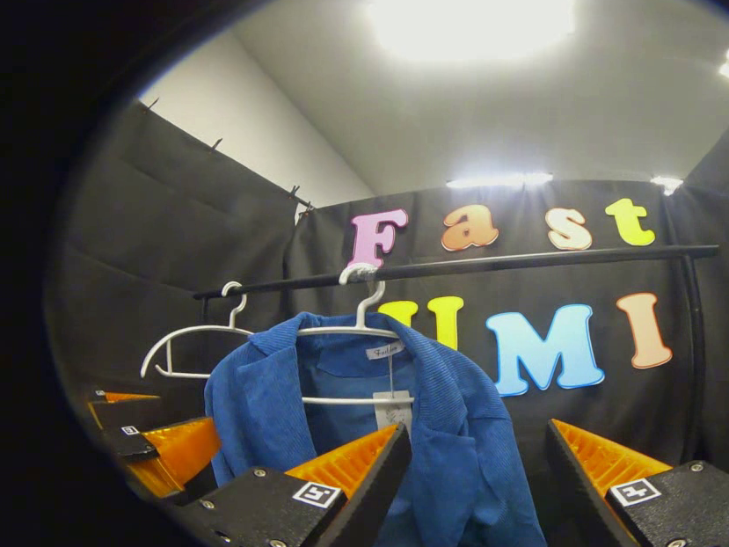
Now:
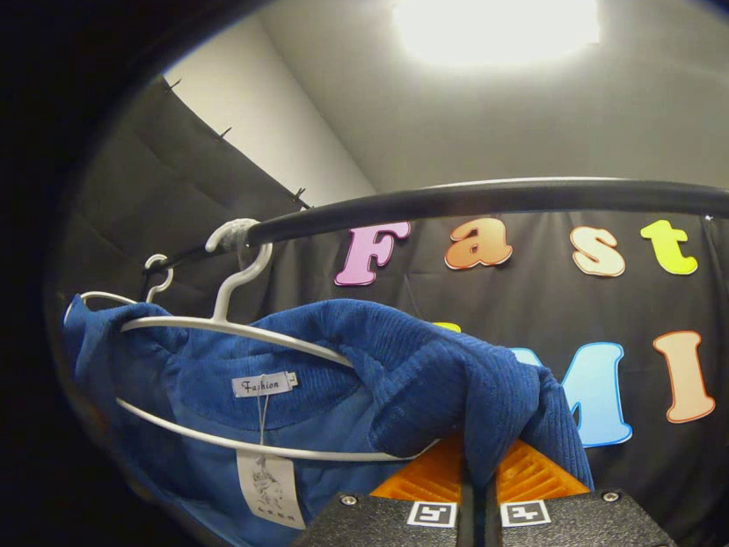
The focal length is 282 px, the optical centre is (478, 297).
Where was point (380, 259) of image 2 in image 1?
[385, 247]
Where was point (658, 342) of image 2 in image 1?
[620, 302]
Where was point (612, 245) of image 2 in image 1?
[581, 223]
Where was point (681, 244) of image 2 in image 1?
[640, 219]
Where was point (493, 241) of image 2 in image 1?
[481, 225]
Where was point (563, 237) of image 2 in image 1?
[539, 217]
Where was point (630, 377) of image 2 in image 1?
[599, 331]
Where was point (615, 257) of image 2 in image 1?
[583, 233]
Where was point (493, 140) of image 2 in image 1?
[468, 122]
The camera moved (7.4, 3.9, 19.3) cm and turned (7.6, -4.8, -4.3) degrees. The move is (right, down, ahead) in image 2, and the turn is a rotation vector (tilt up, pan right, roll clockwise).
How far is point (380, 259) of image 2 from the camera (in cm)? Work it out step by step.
In image 1: (385, 247)
Lens distortion: too large to triangulate
Depth ≈ 94.2 cm
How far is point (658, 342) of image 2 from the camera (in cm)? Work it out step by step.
In image 1: (620, 302)
Lens distortion: too large to triangulate
Depth ≈ 65.7 cm
